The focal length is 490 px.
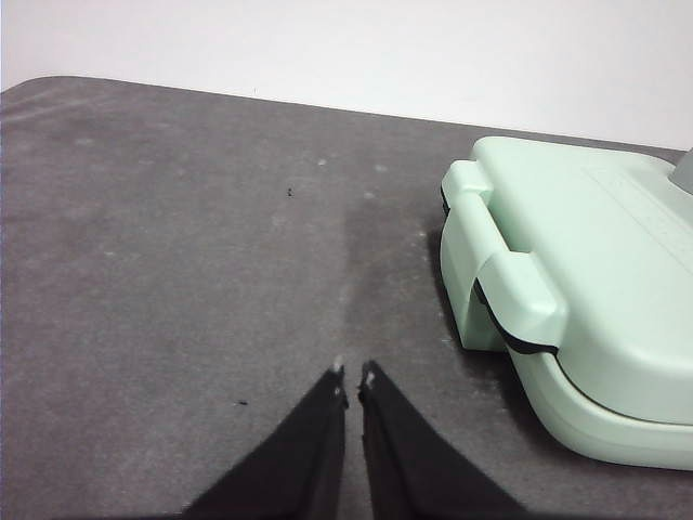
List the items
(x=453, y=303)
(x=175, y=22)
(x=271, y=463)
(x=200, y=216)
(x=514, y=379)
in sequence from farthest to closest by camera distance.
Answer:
(x=175, y=22), (x=200, y=216), (x=453, y=303), (x=514, y=379), (x=271, y=463)

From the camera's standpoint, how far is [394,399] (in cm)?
9.9

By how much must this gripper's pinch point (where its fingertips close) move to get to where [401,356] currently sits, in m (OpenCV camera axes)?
(0.027, 0.029, 0.175)

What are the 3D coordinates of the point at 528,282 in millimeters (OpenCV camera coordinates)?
(84, 10, 238)

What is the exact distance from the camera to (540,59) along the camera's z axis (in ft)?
2.212

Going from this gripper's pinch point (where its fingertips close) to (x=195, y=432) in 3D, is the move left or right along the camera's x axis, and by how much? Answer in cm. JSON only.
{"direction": "left", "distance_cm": 7.7}

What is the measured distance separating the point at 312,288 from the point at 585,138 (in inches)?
22.88

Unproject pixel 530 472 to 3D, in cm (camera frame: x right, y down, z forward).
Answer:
(8.6, 10.4, 24.3)

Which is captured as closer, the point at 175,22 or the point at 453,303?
the point at 453,303

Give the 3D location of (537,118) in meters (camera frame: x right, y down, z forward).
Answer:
(0.267, -0.207, 0.721)

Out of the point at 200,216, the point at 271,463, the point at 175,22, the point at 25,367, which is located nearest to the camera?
the point at 271,463

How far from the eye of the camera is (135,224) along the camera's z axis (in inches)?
14.89

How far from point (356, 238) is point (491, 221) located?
13.5cm

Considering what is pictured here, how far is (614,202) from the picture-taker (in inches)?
12.09

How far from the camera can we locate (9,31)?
62.5 centimetres

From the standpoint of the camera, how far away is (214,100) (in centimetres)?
65.1

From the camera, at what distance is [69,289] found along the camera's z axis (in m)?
0.307

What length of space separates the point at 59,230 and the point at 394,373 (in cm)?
26.3

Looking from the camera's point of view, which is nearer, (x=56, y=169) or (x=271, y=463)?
(x=271, y=463)

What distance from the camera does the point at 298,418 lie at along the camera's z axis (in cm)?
9.2

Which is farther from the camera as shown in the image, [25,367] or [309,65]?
[309,65]

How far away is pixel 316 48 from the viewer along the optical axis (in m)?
0.655

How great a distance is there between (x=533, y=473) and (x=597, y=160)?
0.237 meters

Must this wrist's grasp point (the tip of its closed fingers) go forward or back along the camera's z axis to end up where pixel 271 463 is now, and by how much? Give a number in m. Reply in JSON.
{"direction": "back", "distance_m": 0.045}

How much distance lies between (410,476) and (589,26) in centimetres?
73.8

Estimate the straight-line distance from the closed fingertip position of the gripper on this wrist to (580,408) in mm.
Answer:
136

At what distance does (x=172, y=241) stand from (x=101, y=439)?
0.171m
